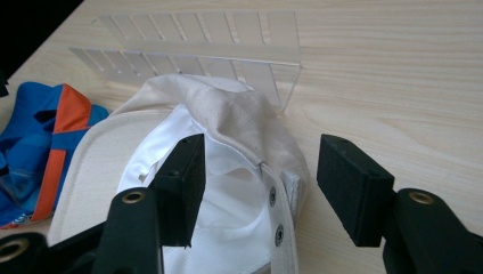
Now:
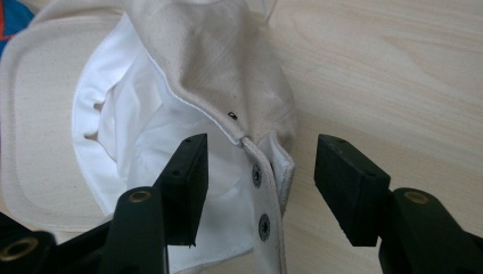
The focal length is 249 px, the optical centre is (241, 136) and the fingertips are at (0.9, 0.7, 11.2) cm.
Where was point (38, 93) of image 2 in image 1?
[97, 167]
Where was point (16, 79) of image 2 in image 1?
[85, 155]
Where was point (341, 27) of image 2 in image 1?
[342, 113]
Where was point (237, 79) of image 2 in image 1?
[258, 136]
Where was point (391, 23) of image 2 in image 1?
[381, 108]
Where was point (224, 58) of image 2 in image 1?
[249, 122]
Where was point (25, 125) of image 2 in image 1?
[80, 193]
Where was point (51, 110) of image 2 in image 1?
[104, 181]
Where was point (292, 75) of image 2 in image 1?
[305, 150]
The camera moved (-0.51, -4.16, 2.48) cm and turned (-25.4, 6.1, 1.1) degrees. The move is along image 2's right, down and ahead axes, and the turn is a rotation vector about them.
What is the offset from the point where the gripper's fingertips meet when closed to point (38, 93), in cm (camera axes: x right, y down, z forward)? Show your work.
In image 1: (97, 167)
Lens distortion: small
Corrected for the turn = (97, 167) rotated by (25.4, -6.1, -1.1) degrees = (51, 55)
Disparity in y = 55 - 93 = -38 px
Pixels from centre = 55 - 136 = -81 px
Depth = (focal length × move down - pixels from centre × move ahead) / disparity = (249 × (-4.16) - (-81) × 2.48) / (-38) = (-1035.84 - (-200.88)) / (-38) = -834.96 / (-38) = 22.0 cm
Right of the camera ≈ -18.2 cm
Down from the camera ≈ -3.9 cm
From the fingertips = (right, down, depth) - fingertips = (-18.2, -3.9, 22.0) - (0.9, 0.7, 11.2) = (-19.1, -4.6, 10.8) cm
If I closed now, would that point be between the fingertips? no
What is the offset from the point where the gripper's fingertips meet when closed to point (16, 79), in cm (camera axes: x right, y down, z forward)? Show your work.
In image 1: (85, 155)
Lens distortion: small
Corrected for the turn = (85, 155) rotated by (25.4, -6.1, -1.1) degrees = (32, 41)
Disparity in y = 41 - 79 = -38 px
Pixels from centre = 41 - 136 = -95 px
Depth = (focal length × move down - pixels from centre × move ahead) / disparity = (249 × (-4.16) - (-95) × 2.48) / (-38) = (-1035.84 - (-235.6)) / (-38) = -800.24 / (-38) = 21.1 cm
Right of the camera ≈ -19.3 cm
Down from the camera ≈ -4.9 cm
From the fingertips = (right, down, depth) - fingertips = (-19.3, -4.9, 21.1) - (0.9, 0.7, 11.2) = (-20.2, -5.6, 9.9) cm
If I closed now, would that point be between the fingertips? no
